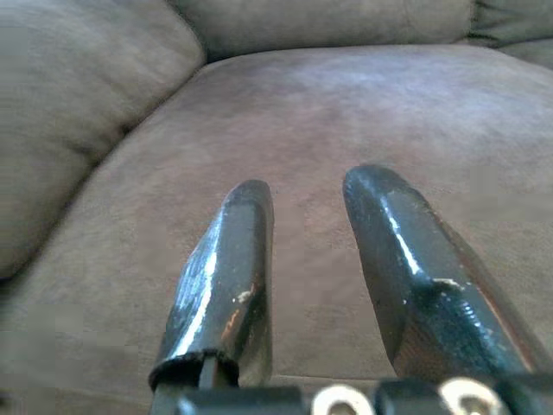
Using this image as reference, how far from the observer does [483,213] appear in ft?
0.733

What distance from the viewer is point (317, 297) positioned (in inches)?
8.25

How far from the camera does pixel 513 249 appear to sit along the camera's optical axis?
0.692ft

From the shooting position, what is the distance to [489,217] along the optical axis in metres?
0.222

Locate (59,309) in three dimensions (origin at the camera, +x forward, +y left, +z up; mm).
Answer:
(225, 143, -69)

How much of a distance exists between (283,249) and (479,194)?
0.140 metres

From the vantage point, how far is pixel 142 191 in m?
0.266

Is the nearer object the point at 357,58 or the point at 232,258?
the point at 232,258

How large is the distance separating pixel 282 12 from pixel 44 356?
54.3 centimetres

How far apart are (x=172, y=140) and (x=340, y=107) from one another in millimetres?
157

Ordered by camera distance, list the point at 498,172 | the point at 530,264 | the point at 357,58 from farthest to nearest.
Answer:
the point at 357,58
the point at 498,172
the point at 530,264

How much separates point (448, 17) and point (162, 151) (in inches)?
20.76

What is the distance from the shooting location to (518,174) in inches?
9.48

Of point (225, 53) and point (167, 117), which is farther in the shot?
point (225, 53)

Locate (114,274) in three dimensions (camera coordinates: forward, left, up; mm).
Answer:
(228, 108, -47)

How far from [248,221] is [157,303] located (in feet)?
0.578

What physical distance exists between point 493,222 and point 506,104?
152 mm

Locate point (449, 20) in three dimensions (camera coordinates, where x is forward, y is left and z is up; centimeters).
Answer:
(55.6, -28.8, 30.3)

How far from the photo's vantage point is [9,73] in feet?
0.842

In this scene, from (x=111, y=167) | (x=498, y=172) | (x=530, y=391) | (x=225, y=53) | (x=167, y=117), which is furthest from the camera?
(x=225, y=53)

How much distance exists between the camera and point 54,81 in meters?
0.283

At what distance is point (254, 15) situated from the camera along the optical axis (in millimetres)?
548

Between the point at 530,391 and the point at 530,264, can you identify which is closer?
the point at 530,391
